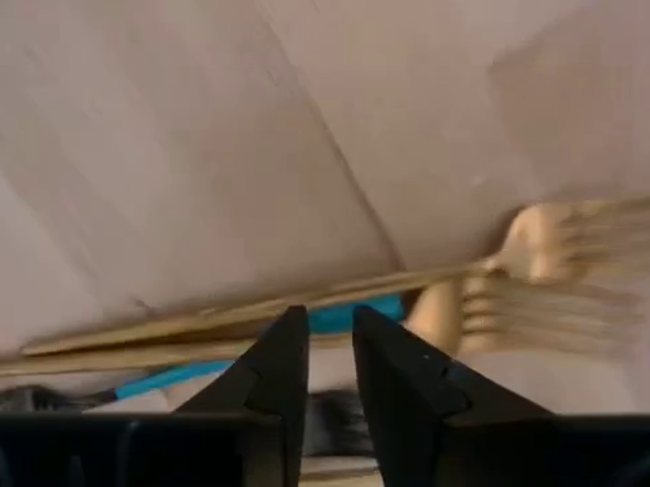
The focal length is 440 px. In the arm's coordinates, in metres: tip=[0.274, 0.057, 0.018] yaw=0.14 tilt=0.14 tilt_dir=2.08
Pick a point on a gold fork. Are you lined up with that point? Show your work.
Gold fork: at (578, 238)
Going straight down, the gripper lands at: (333, 286)
Offset right in the image ≈ 0.073 m
Offset up in the image ≈ 0.016 m
Image right, in the arm's axes = (cos(yaw), sin(yaw)) = (cos(0.14), sin(0.14)) = (0.990, 0.140)
Image up, in the arm's axes = (-sin(yaw), cos(yaw)) = (-0.140, 0.990)
Move = offset right × image right + offset up × image up = 0.073 × (0.990, 0.140) + 0.016 × (-0.140, 0.990) = (0.070, 0.026) m
Goal = tip + move = (0.274, 0.057) + (0.070, 0.026) = (0.344, 0.083) m
Length of the move = √(0.070² + 0.026²) = 0.075 m
Lined up (within 0.02 m)? 0.075 ≥ 0.02, so no
